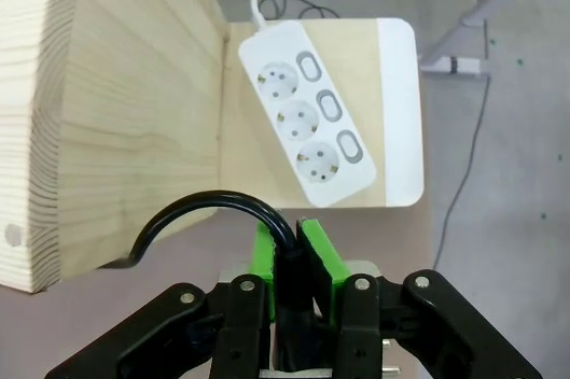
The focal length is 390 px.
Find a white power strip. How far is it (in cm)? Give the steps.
Position in the image: (306, 126)
Opposite edges: (264, 28), (348, 195)
Size in pixels = √((348 − 264)² + (195 − 28)²) = 187 px
Actual size ≈ 17.4 cm
Distance = focal length × actual size / size in pixels = 390 × 17.4 / 187 = 36.3 cm
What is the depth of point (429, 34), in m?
1.307
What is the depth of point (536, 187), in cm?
125.1
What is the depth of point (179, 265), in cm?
43.5
